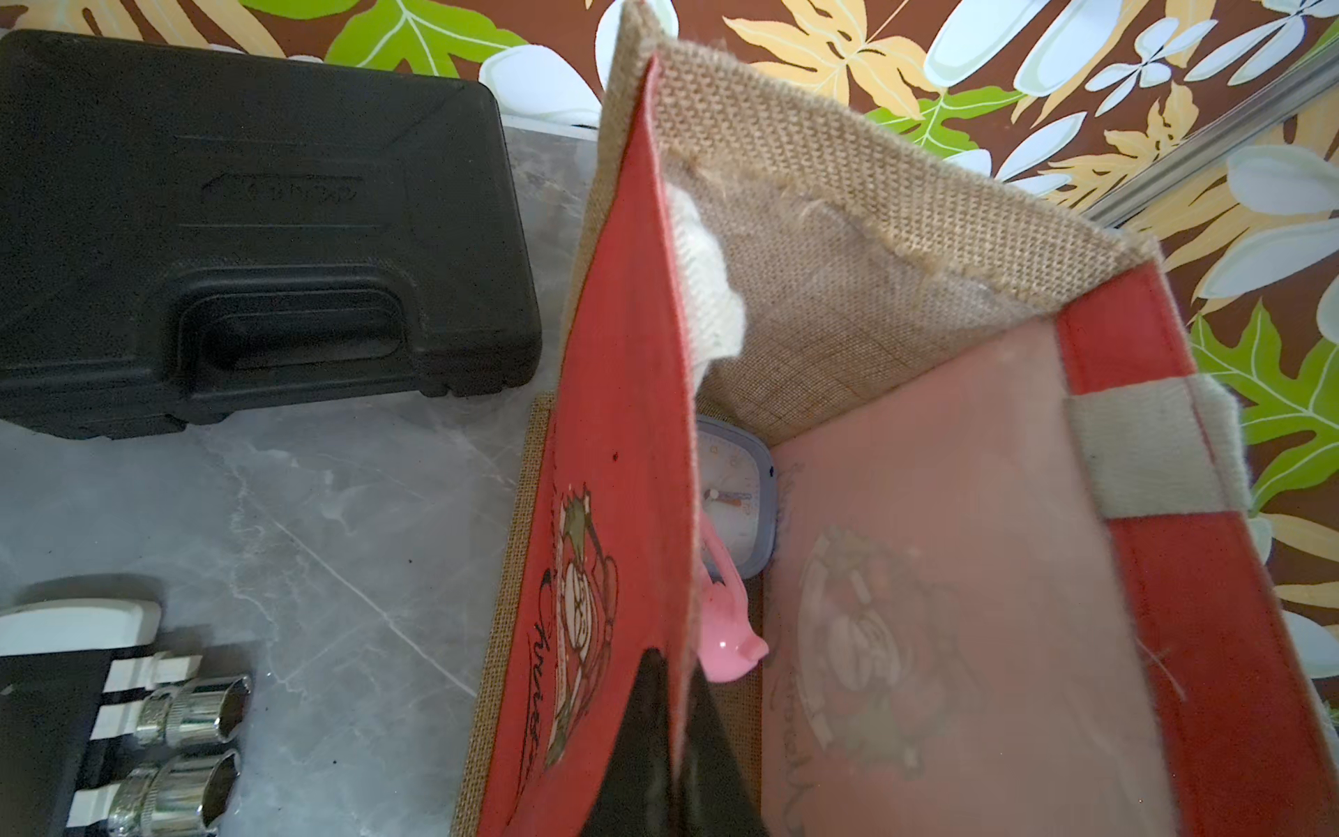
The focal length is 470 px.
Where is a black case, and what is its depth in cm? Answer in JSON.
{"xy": [262, 242], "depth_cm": 22.9}
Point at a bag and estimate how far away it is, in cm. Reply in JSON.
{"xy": [1015, 678], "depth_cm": 16.4}
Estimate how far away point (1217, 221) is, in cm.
59.4
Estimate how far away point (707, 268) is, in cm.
8.9
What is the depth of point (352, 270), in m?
0.240
